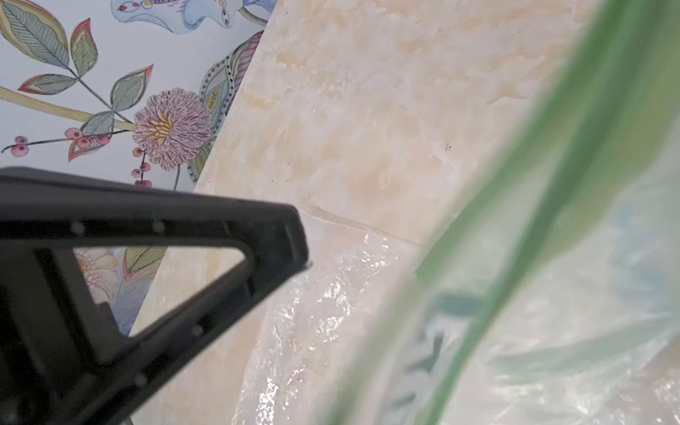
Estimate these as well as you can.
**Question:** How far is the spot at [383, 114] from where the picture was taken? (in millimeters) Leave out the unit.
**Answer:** 368

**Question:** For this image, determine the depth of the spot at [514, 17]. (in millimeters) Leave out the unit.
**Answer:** 301

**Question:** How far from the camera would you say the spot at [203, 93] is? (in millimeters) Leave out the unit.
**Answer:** 578

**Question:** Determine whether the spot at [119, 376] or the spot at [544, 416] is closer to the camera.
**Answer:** spot at [119, 376]

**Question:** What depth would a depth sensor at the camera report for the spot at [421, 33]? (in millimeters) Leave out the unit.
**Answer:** 361

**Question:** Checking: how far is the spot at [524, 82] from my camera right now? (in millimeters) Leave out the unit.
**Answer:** 284

